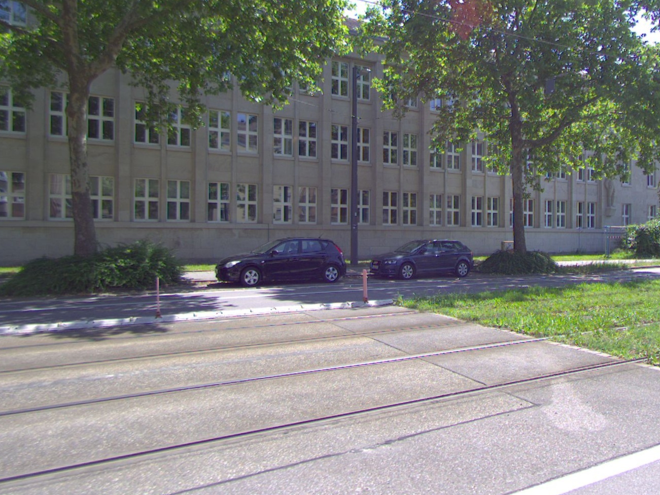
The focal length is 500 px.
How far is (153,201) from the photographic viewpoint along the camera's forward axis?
3041 centimetres

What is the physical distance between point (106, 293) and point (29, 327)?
595 cm

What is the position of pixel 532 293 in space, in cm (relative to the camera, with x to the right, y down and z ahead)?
(482, 106, 1147)

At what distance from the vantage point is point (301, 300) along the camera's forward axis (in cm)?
1152

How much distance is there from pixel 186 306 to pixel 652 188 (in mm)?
41813

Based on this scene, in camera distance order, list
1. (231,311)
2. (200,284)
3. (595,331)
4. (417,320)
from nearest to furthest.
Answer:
(595,331)
(417,320)
(231,311)
(200,284)

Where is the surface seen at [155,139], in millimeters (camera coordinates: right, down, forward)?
(-9839, -5937, 29682)

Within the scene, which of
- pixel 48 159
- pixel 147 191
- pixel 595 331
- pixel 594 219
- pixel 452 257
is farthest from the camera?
pixel 594 219

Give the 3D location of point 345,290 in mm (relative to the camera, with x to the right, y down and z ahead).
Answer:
(422, 1099, 13231)

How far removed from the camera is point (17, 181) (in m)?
27.9

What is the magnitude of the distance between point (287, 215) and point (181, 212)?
6.16m

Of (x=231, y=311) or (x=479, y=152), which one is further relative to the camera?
(x=479, y=152)

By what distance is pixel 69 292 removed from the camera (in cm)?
1399

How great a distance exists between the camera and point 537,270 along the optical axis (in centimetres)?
2042

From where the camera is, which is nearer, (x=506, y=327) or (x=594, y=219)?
(x=506, y=327)

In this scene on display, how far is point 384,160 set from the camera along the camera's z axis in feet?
97.5

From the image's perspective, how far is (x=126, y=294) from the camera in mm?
13689

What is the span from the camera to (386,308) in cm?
994

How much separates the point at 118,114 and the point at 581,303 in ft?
70.3

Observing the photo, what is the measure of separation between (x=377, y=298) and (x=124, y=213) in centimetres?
1701

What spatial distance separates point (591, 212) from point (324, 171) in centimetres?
2269

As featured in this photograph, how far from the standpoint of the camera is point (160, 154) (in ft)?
81.4

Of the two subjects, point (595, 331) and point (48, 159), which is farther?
point (48, 159)
